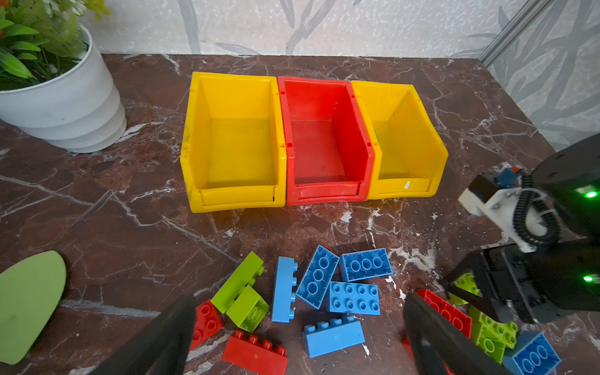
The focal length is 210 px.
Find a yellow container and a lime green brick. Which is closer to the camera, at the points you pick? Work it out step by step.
Yellow container: at (234, 157), depth ≈ 33.7 cm
Lime green brick: at (482, 336), depth ≈ 26.4 cm
Compare the depths: 26.4 < 33.7
Closer: lime green brick
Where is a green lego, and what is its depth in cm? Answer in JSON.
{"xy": [251, 268], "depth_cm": 24.4}
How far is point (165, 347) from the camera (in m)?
0.08
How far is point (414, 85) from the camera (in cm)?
50.6
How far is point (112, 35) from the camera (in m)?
0.39
